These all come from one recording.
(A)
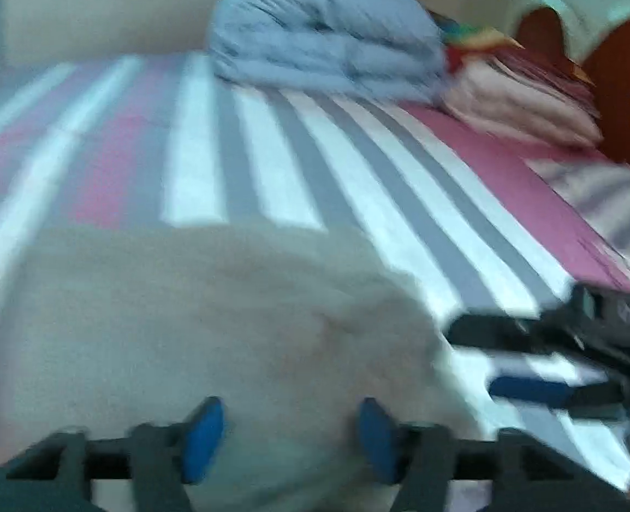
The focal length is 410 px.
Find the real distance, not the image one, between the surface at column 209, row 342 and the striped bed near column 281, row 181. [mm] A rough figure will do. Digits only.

267

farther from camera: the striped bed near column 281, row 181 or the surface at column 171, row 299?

striped bed near column 281, row 181

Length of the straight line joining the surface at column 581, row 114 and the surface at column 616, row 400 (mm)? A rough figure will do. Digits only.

1138

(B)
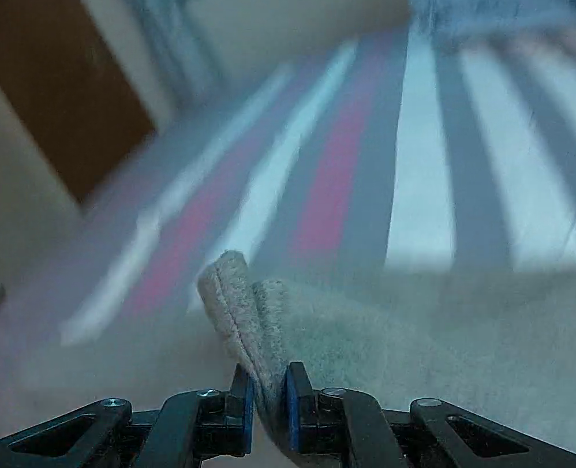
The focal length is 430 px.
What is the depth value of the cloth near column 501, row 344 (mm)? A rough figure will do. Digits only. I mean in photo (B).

216

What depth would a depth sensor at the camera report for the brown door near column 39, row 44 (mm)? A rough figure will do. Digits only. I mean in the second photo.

1860

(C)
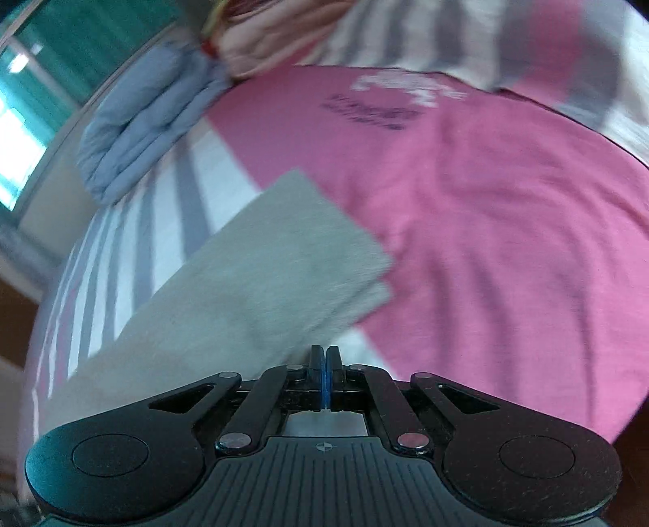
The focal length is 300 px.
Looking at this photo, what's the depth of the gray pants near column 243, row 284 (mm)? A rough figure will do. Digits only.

219

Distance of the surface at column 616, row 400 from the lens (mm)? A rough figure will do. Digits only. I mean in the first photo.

130

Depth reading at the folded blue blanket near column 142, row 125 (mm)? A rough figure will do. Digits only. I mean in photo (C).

644

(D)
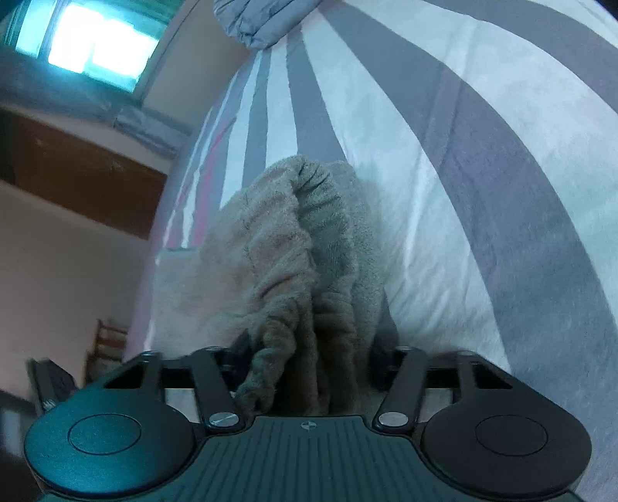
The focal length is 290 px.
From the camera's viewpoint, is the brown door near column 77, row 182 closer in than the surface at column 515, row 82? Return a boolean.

false

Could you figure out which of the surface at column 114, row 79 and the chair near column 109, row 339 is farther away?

chair near column 109, row 339

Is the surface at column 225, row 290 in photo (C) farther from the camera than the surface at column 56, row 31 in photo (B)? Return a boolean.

false

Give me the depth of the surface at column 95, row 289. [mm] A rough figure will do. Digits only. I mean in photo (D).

2065

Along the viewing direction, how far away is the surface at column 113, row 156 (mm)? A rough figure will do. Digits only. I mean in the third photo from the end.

2223

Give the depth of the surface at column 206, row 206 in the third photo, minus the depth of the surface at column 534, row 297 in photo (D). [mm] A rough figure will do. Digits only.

263

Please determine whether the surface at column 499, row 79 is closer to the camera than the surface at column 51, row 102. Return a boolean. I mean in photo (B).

true

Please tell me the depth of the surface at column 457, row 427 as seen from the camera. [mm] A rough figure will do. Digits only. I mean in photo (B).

78

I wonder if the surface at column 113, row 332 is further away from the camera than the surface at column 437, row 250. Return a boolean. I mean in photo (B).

true

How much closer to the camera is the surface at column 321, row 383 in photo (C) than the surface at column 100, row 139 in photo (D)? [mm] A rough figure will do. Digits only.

1377

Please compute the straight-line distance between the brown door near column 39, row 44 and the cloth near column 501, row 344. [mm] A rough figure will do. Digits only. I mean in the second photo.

2438

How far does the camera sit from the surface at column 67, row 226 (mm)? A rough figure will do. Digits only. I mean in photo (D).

1987

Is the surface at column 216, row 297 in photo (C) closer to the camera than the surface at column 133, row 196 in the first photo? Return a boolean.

true

